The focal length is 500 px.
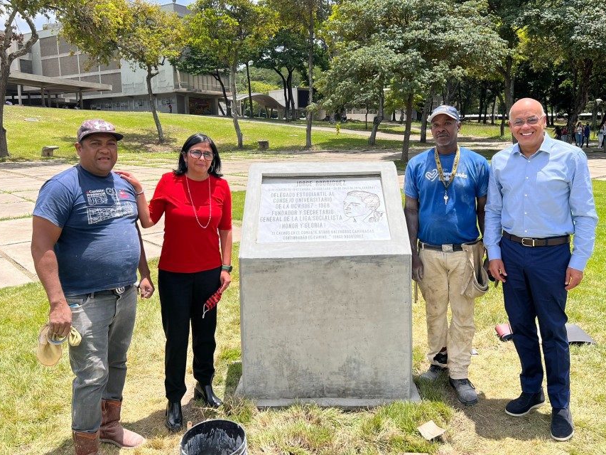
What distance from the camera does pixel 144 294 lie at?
3108mm

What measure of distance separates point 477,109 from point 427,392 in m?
67.2

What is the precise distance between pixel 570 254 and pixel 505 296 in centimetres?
46

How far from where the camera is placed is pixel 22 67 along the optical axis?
60.9 metres

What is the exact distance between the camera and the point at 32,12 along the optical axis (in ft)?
58.9

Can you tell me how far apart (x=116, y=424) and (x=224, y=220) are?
141 cm

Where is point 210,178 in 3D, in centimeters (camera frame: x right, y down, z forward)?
(-59, -31, 318)

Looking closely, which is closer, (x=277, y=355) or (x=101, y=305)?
(x=101, y=305)

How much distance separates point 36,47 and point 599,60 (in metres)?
62.1

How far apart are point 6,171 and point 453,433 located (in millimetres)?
18175

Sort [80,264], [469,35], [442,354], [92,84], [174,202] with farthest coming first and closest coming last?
[92,84] → [469,35] → [442,354] → [174,202] → [80,264]

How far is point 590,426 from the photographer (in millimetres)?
3076

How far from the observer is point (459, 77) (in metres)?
16.9

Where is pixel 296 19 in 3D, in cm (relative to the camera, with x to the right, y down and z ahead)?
(-32, -1061, 2546)

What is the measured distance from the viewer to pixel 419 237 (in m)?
3.44

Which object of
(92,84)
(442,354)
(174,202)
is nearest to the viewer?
(174,202)

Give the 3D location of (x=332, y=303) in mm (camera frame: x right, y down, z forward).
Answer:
(187, 489, 3189)

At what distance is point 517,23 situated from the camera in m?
20.8

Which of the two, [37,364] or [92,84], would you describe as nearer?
[37,364]

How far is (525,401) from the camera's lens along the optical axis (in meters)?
3.26

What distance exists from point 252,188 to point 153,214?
2.43ft

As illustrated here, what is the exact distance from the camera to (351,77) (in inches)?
692

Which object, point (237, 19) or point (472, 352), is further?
point (237, 19)
